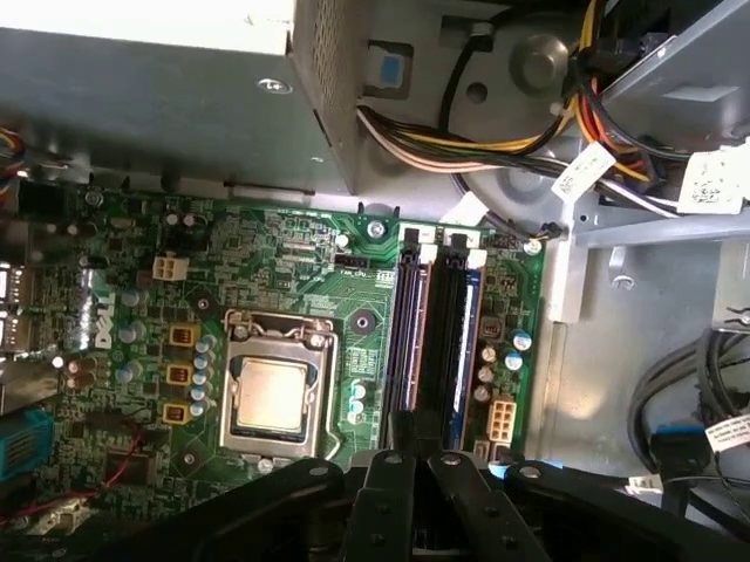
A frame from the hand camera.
[request] Is the CPU socket narrow enough to fit between gripper fingers that open to 3 inches? Reply YES or NO.
[reply] YES.
[request] How do I get the CPU socket at column 283, row 356 to the location of the green motherboard at column 159, row 278? Answer in camera directions: left/right, up/down, forward/back. Give it in inches. A rough figure will do.
[reply] Left 2 inches, then up 1 inch, then back 0 inches.
